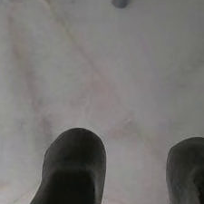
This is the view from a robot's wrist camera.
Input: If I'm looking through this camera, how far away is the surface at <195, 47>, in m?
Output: 0.646
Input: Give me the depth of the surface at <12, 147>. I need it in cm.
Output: 67.4
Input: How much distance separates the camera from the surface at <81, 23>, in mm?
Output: 679
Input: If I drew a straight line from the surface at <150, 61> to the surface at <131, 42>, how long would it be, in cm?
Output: 4.9
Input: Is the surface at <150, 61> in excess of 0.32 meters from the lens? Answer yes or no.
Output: yes
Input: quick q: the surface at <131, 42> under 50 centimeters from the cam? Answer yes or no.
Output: no
